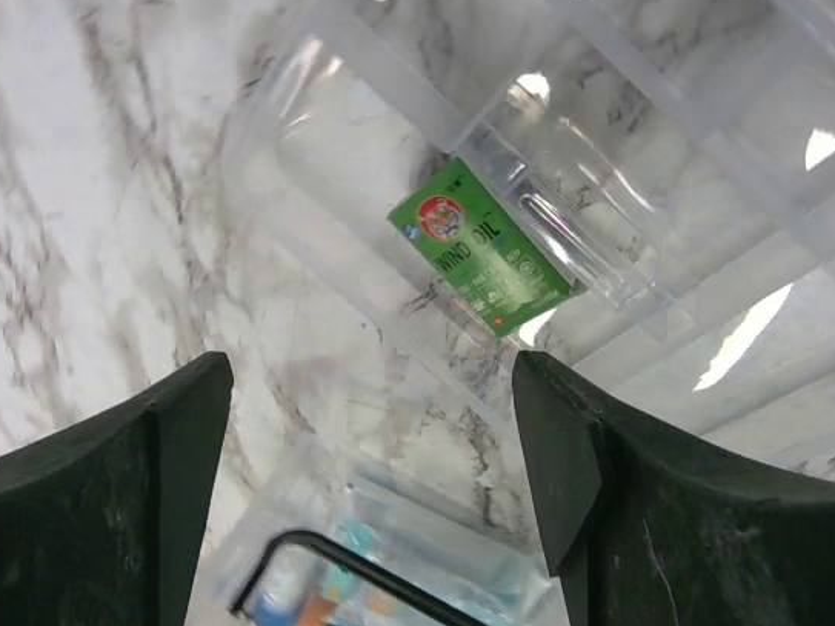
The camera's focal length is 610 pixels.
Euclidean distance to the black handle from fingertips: 120 millimetres
